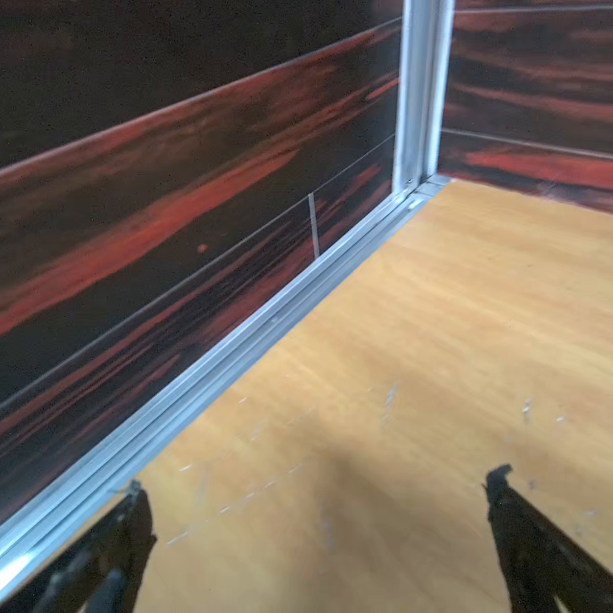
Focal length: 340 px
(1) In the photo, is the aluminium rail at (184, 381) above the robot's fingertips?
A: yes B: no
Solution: A
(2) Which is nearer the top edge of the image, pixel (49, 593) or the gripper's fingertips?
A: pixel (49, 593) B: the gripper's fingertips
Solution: B
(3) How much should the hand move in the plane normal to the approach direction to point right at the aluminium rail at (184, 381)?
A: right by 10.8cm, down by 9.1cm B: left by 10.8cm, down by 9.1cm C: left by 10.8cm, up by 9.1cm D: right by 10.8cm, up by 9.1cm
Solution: B
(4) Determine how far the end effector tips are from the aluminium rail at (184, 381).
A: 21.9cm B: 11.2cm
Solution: A
